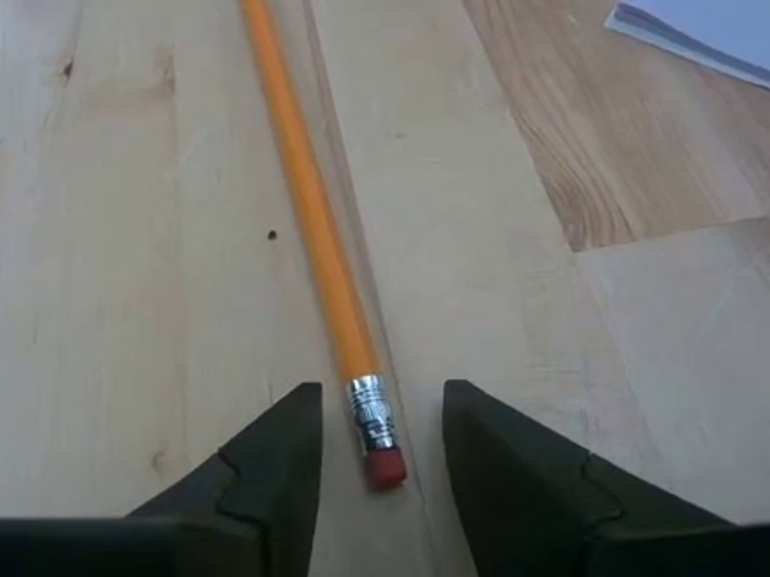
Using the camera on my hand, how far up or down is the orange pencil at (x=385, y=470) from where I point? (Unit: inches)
0.3 inches down
